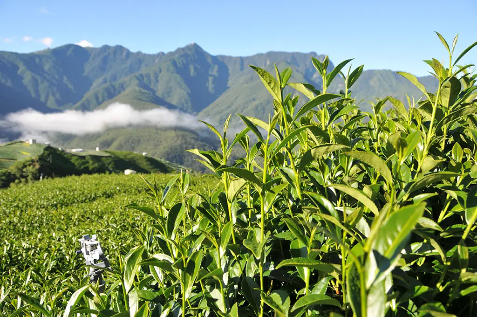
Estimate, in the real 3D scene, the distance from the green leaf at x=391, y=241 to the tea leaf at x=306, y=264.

11.1 cm

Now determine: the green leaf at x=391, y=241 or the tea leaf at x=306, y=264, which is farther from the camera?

the tea leaf

